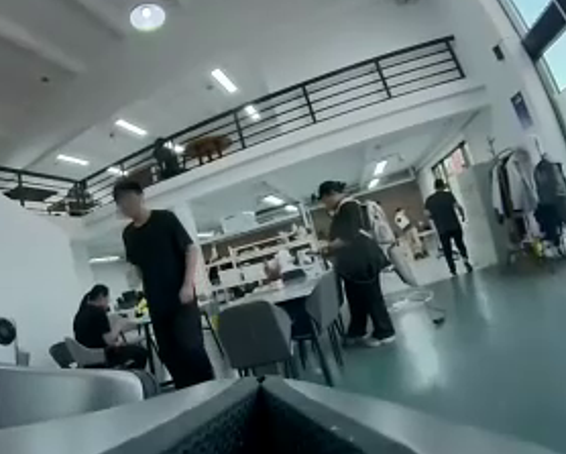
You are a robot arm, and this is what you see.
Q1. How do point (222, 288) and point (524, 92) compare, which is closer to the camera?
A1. Point (524, 92)

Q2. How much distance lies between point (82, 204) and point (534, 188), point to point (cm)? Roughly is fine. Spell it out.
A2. Seven hundred fifty centimetres

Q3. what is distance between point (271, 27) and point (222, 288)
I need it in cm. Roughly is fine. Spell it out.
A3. Four hundred sixty-one centimetres

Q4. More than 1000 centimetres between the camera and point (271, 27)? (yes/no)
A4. No

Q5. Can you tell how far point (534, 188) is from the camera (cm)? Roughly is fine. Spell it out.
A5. Three hundred six centimetres

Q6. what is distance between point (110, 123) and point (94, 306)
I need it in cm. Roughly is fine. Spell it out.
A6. Five hundred ninety-nine centimetres

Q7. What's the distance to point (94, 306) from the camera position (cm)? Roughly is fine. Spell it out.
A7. Two hundred twenty-three centimetres

